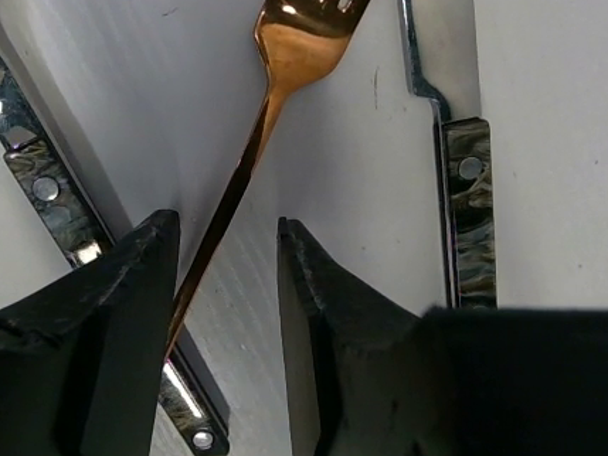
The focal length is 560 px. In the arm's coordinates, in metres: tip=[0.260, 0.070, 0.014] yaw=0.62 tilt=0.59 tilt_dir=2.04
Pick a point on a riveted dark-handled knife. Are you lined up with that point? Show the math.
Riveted dark-handled knife: at (469, 218)
Where the gripper would land: (222, 219)
Gap right in the picture ≈ 0.068 m
Gap up in the picture ≈ 0.001 m
Picture right, in the arm's axes = (cos(yaw), sin(yaw)) = (cos(0.62), sin(0.62)) = (0.814, 0.581)
Picture up, in the arm's axes = (-sin(yaw), cos(yaw)) = (-0.581, 0.814)
Move = gap right × picture right + gap up × picture up = 0.068 × (0.814, 0.581) + 0.001 × (-0.581, 0.814) = (0.055, 0.040) m
New position = tip + move = (0.260, 0.070) + (0.055, 0.040) = (0.315, 0.110) m
Distance to move = √(0.055² + 0.040²) = 0.068 m
Lined up (within 0.02 m)? 0.068 ≥ 0.02, so no
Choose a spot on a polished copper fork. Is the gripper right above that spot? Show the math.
Polished copper fork: at (289, 48)
Where the gripper would land: (222, 219)
Gap right in the picture ≈ 0.017 m
Gap up in the picture ≈ 0.047 m
Picture right, in the arm's axes = (cos(yaw), sin(yaw)) = (cos(0.62), sin(0.62)) = (0.814, 0.581)
Picture up, in the arm's axes = (-sin(yaw), cos(yaw)) = (-0.581, 0.814)
Move = gap right × picture right + gap up × picture up = 0.017 × (0.814, 0.581) + 0.047 × (-0.581, 0.814) = (-0.013, 0.048) m
New position = tip + move = (0.260, 0.070) + (-0.013, 0.048) = (0.247, 0.118) m
Distance to move = √((-0.013)² + 0.048²) = 0.050 m
Lined up (within 0.02 m)? 0.050 ≥ 0.02, so no
